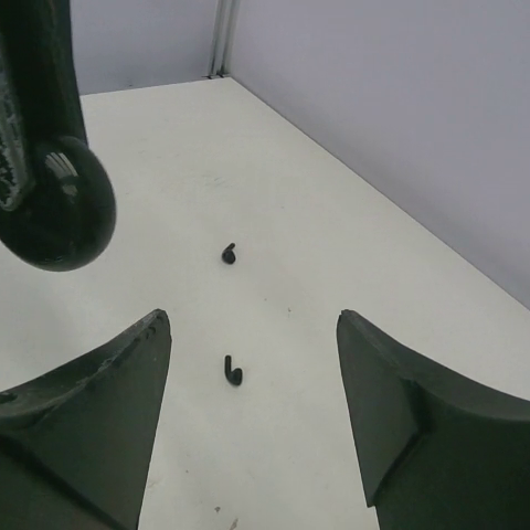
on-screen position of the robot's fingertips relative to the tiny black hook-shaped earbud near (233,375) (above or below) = above
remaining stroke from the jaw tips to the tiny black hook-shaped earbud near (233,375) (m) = 0.090
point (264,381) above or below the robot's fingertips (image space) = below
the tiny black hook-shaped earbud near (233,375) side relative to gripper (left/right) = left
